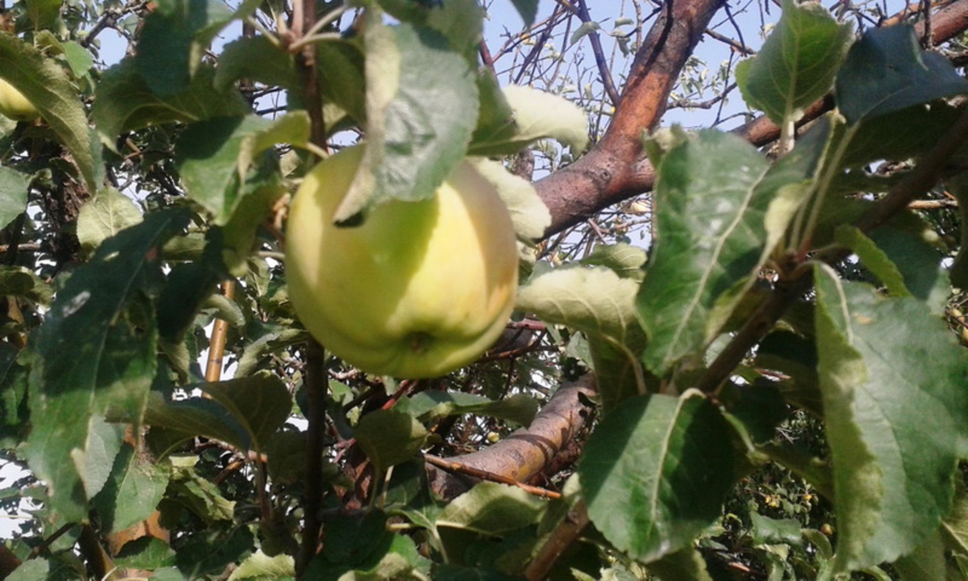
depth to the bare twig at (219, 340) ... 84.3 centimeters.
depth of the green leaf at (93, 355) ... 38.8 centimeters.
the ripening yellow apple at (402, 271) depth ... 37.3 centimeters.
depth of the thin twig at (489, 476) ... 58.6 centimeters.
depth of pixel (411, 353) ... 39.2 centimeters.
